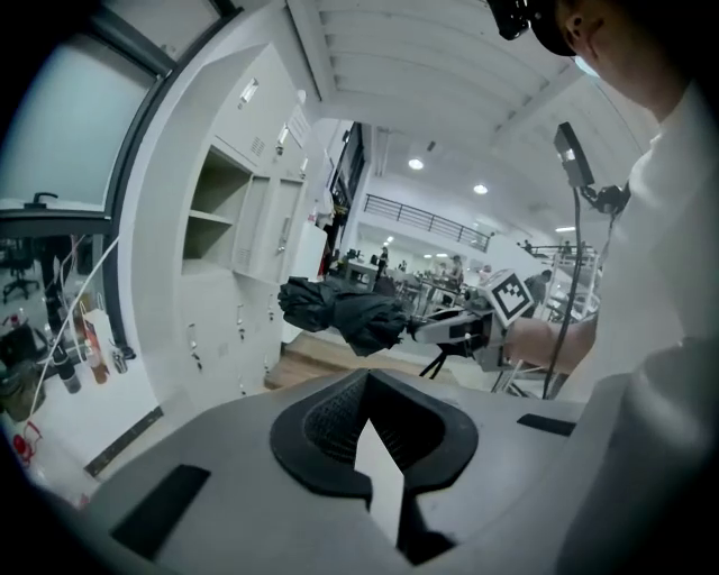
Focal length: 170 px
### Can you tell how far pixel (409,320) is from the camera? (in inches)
10.2 inches

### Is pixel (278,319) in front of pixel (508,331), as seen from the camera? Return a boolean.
False

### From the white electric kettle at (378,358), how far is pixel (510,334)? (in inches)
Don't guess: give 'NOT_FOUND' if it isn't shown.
NOT_FOUND

